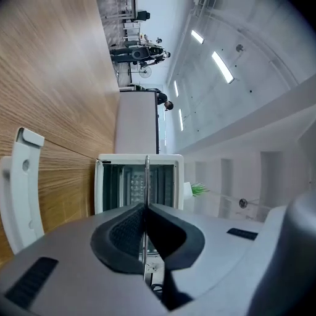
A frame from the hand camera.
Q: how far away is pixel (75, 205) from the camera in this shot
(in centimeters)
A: 14.0
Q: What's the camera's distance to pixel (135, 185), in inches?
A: 17.8
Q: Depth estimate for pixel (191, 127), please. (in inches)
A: 170.4
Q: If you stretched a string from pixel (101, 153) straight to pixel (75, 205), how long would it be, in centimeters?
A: 19.3
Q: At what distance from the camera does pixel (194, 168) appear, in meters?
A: 4.134
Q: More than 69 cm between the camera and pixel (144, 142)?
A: No
